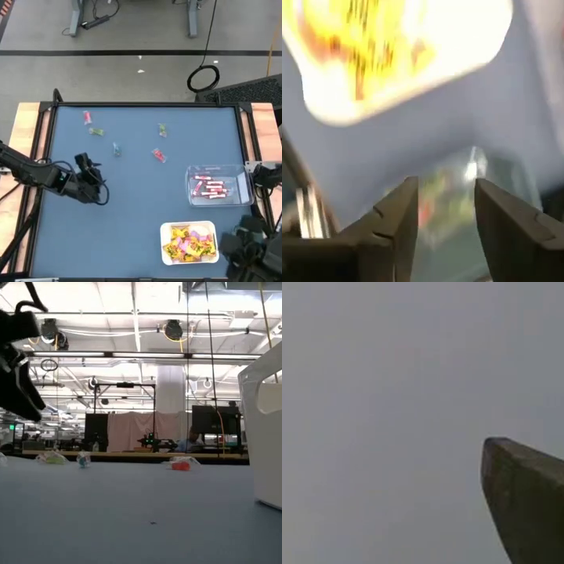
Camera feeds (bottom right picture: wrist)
Which is further into the scene, the spot at [353, 302] or the spot at [416, 547]?
The spot at [353, 302].
What is the depth value of the spot at [521, 293]? Roughly is fine.
21 cm.
depth from camera for the spot at [447, 481]
Roughly is fine.
19 cm.
